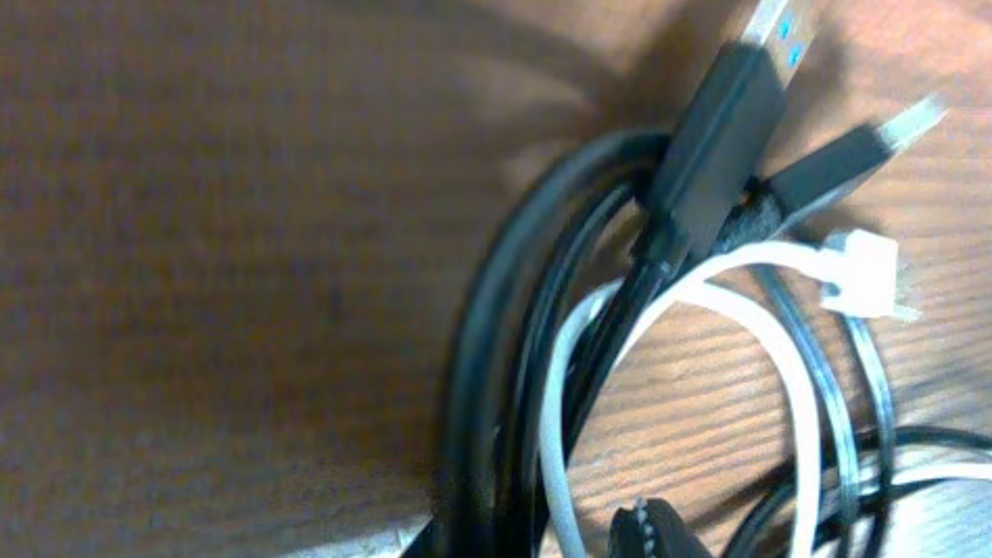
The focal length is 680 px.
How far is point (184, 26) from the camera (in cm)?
7.2
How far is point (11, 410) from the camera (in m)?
0.07
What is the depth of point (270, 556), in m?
0.09
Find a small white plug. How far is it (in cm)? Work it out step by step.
Pixel: (857, 253)
Opposite edges: (869, 233), (869, 316)
Size in pixels = 316 - 233 = 83 px
Actual size ≈ 1.8 cm
Distance from the camera = focal length × actual size / size in pixels = 680 × 1.8 / 83 = 14.7 cm
